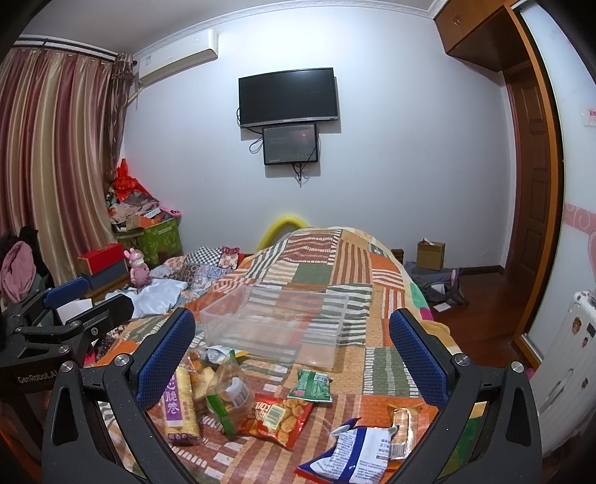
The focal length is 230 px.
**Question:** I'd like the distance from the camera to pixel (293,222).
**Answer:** 175.1 cm

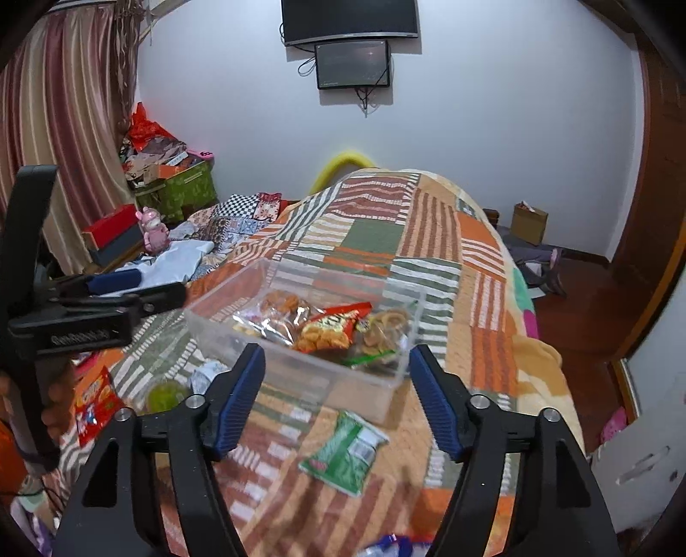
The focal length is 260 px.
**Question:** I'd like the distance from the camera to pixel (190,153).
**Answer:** 154.0 cm

